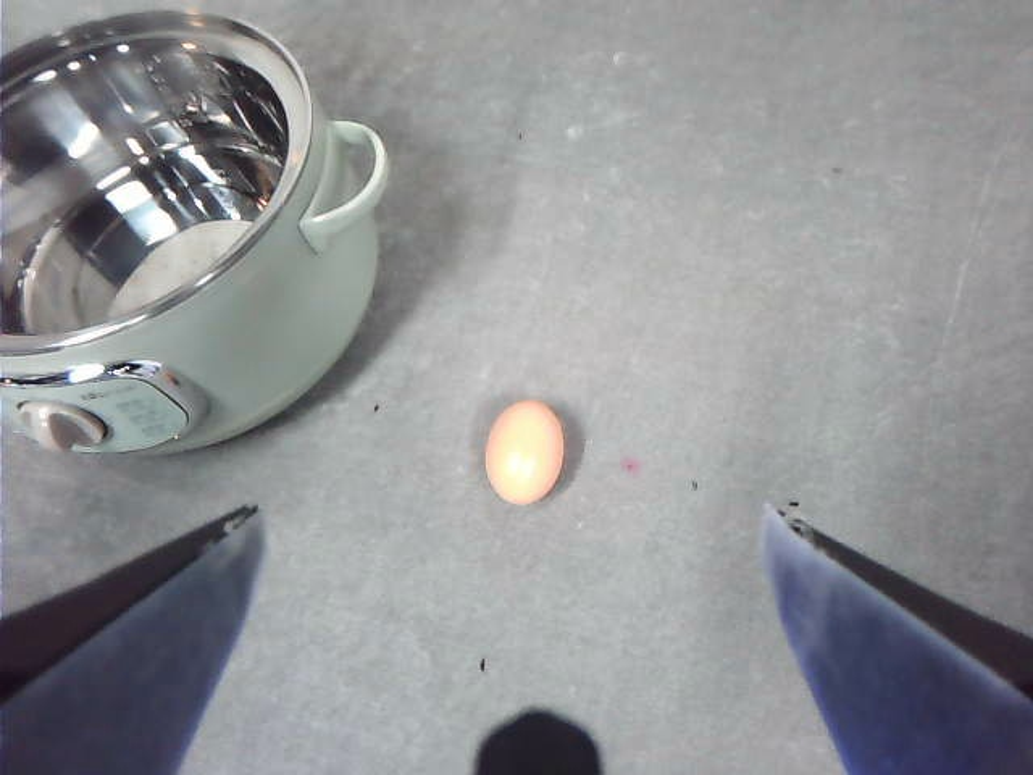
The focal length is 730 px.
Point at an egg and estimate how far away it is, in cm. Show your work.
Pixel: (525, 451)
Edges: (525, 399), (525, 504)
Apparent size = 504 − 399 = 105 px
Physical size ≈ 5.8 cm
Distance from the camera = focal length × physical size / apparent size = 730 × 5.8 / 105 = 40.3 cm
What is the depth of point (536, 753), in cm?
35.2
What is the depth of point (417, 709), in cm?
36.6
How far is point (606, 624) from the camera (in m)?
0.376
